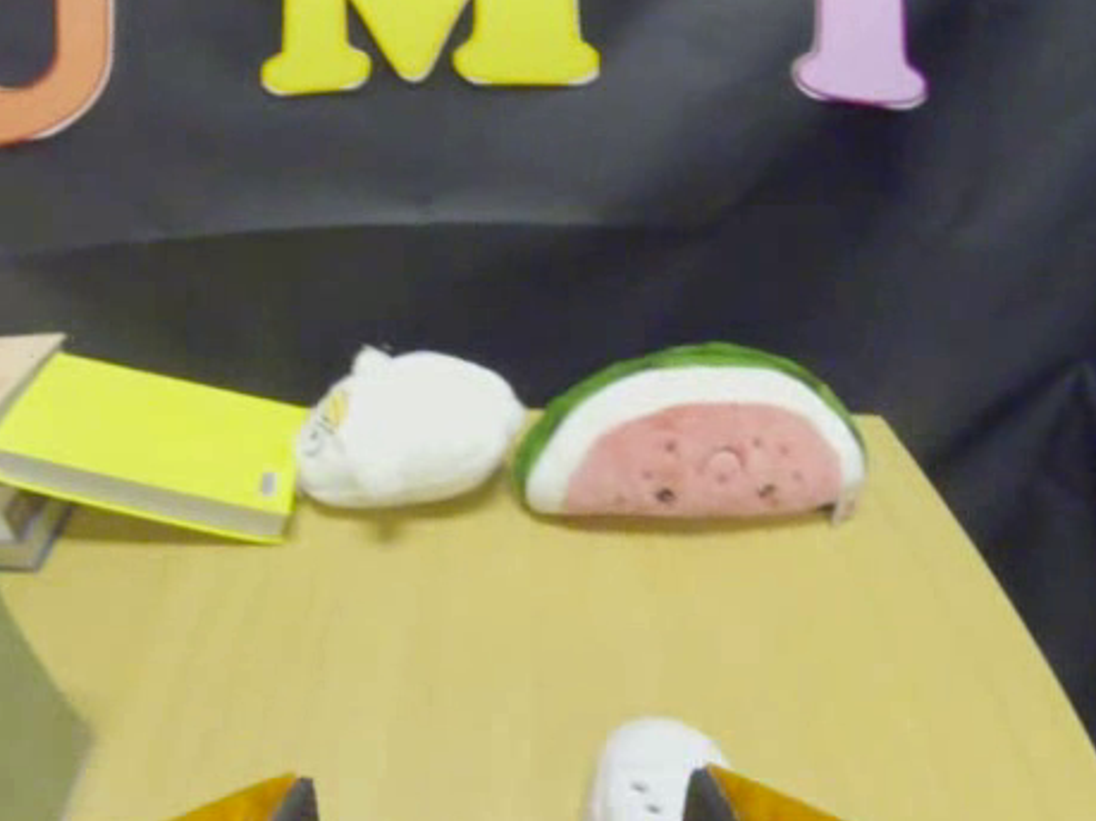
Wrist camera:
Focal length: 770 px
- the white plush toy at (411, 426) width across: 18.0 centimeters.
